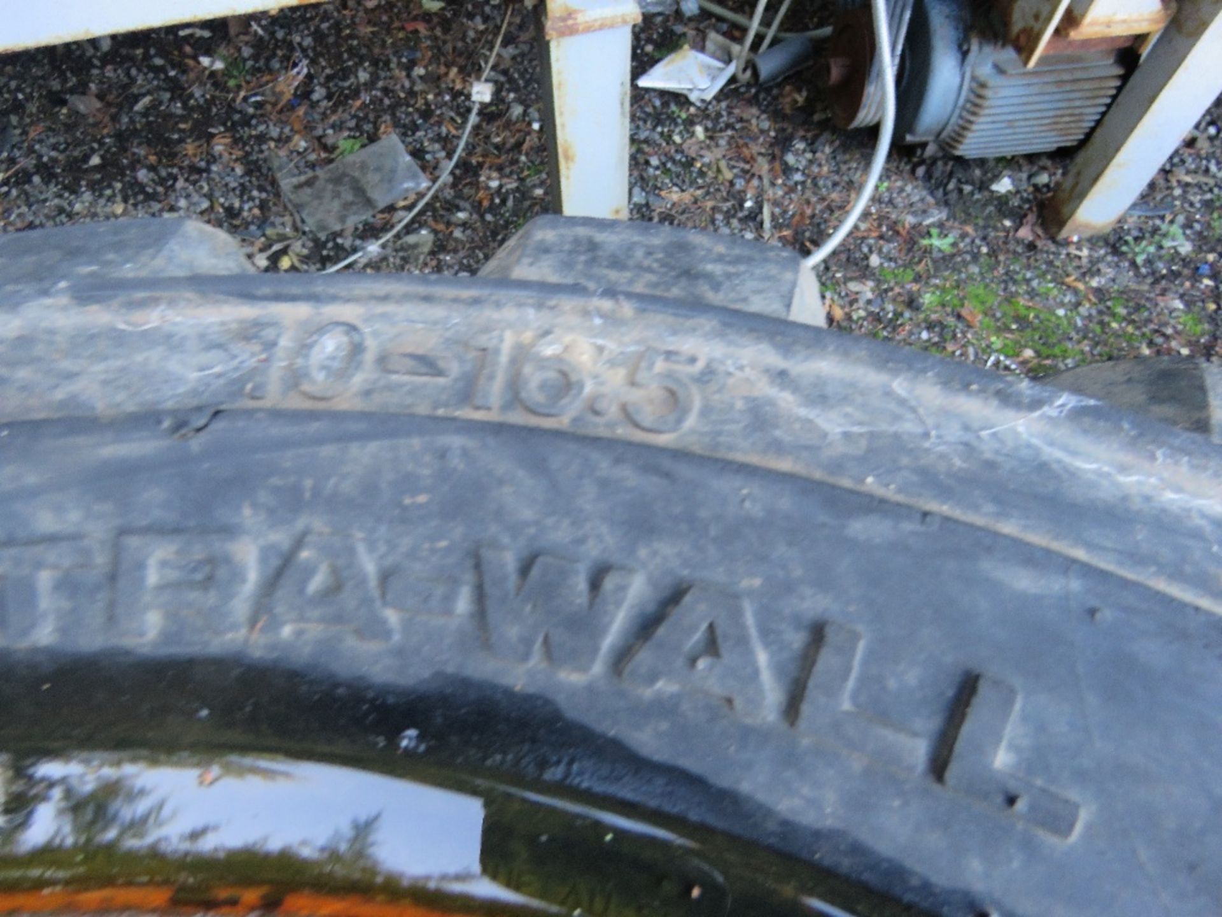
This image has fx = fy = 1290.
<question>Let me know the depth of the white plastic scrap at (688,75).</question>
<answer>1.596 metres</answer>
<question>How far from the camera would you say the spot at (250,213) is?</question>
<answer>1.509 metres</answer>
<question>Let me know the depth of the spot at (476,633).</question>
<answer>0.802 metres</answer>
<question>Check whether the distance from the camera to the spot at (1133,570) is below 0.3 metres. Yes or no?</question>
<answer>no</answer>
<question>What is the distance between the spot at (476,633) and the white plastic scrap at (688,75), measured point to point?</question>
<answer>1.002 metres</answer>
